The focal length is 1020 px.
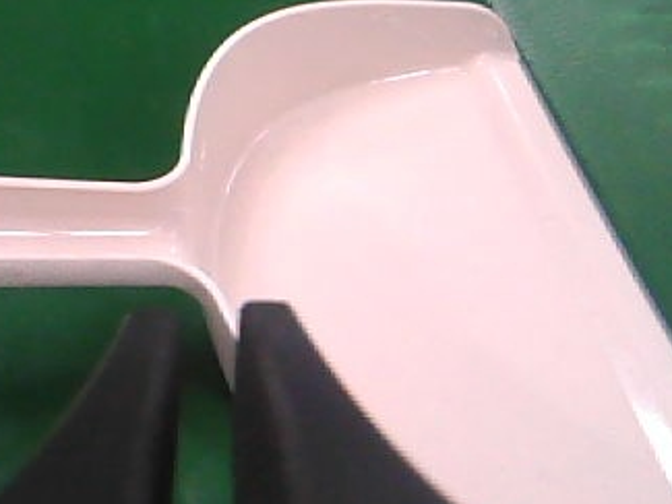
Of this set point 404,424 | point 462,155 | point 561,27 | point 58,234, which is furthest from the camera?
point 561,27

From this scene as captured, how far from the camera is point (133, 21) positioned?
1.383 ft

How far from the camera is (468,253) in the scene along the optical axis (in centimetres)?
37.7

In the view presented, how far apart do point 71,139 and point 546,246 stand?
7.08 inches

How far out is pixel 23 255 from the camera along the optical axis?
0.26 meters

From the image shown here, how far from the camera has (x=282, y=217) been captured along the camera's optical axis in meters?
0.37

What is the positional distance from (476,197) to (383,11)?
81mm

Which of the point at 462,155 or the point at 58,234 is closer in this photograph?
the point at 58,234

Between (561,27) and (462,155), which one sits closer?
(462,155)

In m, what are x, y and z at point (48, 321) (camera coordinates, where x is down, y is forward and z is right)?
(0.023, 0.334, -0.094)

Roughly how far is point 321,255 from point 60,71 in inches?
5.23

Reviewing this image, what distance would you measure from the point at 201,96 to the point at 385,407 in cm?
11.4

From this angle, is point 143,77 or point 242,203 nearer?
point 242,203

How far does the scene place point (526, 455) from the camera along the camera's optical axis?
1.102 feet

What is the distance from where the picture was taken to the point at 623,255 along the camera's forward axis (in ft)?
1.28

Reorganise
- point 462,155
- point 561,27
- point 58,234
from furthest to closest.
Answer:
point 561,27 → point 462,155 → point 58,234

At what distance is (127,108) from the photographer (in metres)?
0.39

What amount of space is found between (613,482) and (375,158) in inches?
5.39

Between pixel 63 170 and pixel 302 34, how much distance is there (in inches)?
4.02

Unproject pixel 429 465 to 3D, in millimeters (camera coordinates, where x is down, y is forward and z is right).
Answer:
(66, 338, 28)

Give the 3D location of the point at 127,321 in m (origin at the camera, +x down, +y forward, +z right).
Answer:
(0.008, 0.114, -0.023)

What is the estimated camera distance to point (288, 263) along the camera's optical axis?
0.36 metres

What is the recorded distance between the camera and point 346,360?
34.3 centimetres
